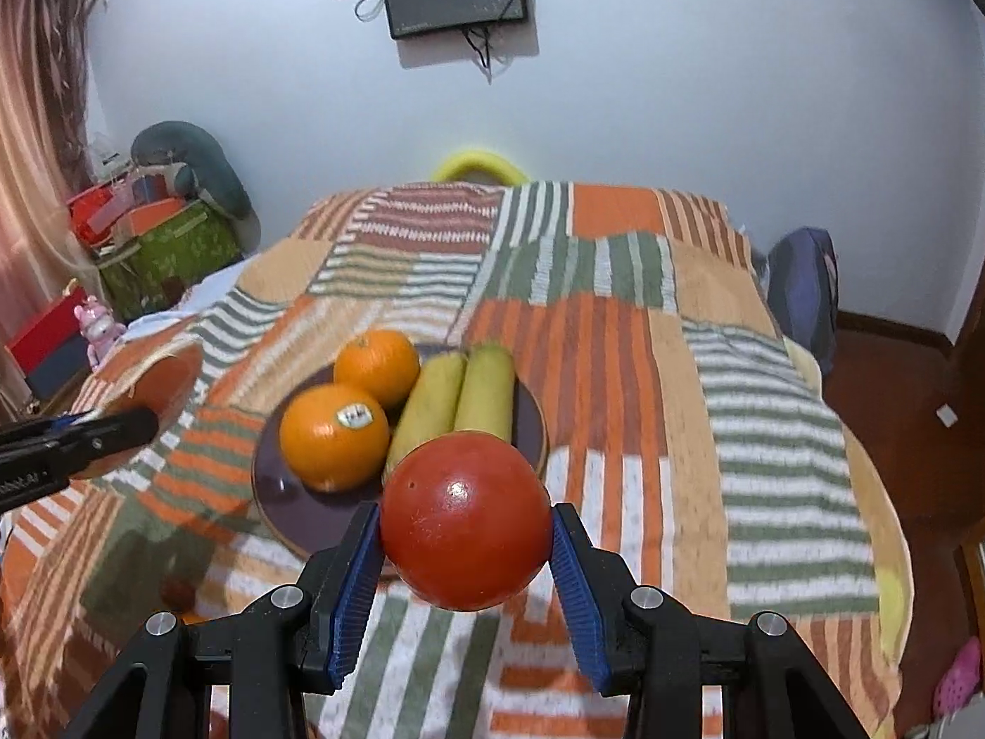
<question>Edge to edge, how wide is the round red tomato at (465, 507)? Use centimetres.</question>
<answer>roughly 4.2 cm</answer>
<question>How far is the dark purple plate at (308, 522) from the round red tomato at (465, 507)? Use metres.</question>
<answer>roughly 0.180 m</answer>
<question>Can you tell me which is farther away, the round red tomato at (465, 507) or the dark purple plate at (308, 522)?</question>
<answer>the dark purple plate</answer>
